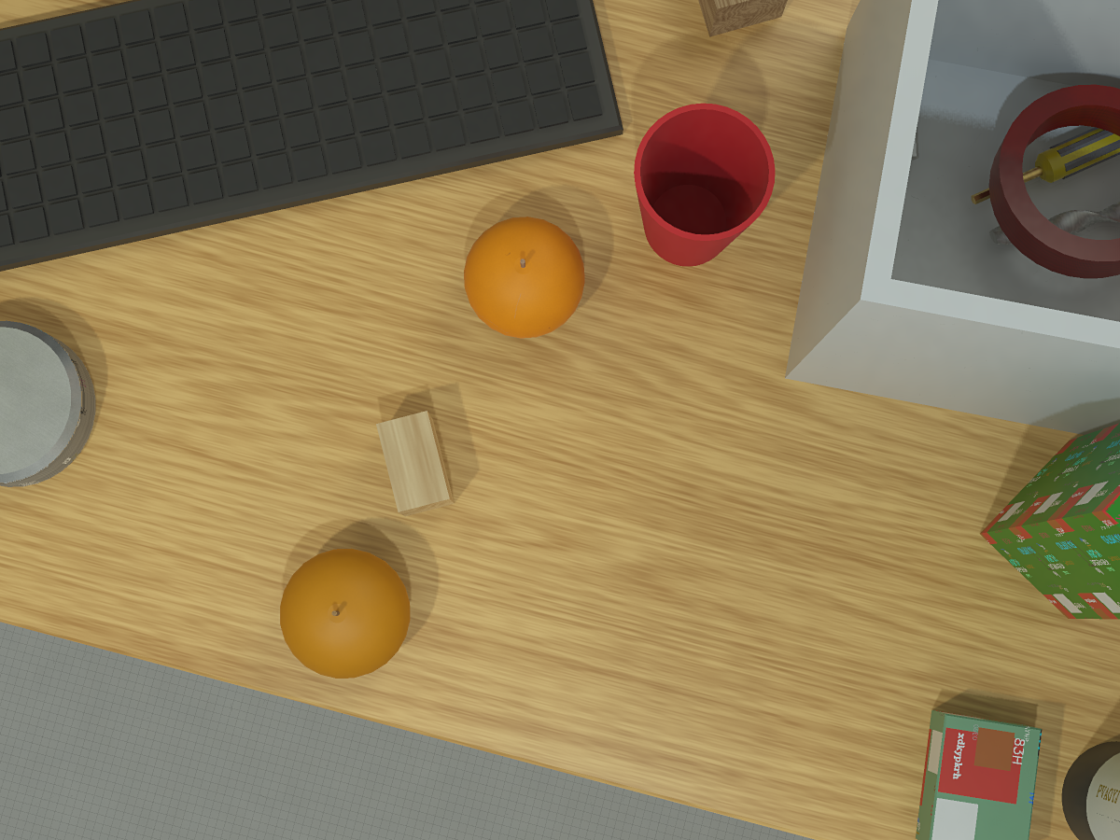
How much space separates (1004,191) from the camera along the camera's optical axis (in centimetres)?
83.0

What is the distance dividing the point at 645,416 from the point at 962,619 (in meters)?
0.20

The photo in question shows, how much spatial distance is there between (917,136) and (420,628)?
0.38 metres

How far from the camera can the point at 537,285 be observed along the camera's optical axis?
2.683 feet

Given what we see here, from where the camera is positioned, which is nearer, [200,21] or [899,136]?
[899,136]

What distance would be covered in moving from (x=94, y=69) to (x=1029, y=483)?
549 mm

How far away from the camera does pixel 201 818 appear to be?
1750 mm

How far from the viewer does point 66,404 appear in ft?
2.73

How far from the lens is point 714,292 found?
87.5 cm

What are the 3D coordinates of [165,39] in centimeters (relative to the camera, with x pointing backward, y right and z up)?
(-87.8, -21.5, 20.7)

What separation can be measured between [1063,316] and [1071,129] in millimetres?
272

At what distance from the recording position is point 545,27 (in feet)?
2.87

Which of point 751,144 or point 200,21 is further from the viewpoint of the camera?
point 200,21

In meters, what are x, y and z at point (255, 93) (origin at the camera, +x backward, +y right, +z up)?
(-0.871, -0.165, 0.176)

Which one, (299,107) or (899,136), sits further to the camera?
(299,107)

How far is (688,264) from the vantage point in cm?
86.8

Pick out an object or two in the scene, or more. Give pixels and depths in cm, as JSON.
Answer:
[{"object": "cup", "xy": [701, 181], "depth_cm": 87.1}, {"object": "block", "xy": [414, 464], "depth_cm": 82.7}]

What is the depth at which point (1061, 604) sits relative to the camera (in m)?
0.84
